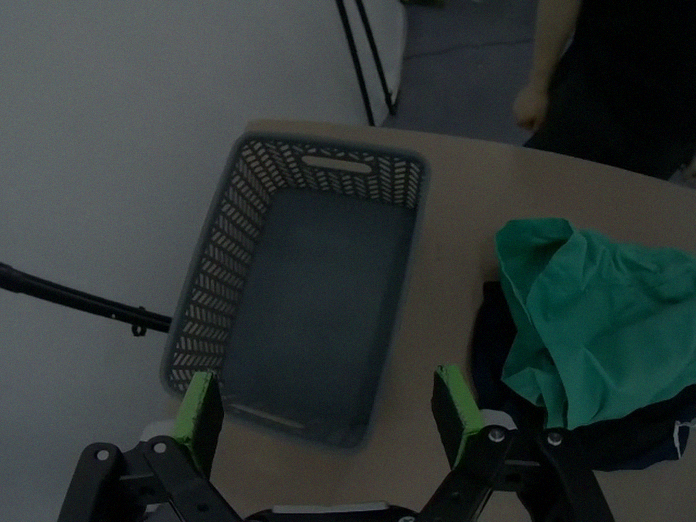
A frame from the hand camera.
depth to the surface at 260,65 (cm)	74.3
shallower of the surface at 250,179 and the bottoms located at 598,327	bottoms located at 598,327
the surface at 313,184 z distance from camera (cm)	51.8
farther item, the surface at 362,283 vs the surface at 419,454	surface at 362,283
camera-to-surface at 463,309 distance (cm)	46.6
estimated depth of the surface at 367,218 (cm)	51.4
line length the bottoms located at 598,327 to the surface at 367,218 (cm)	32.1
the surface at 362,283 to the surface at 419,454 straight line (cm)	22.2
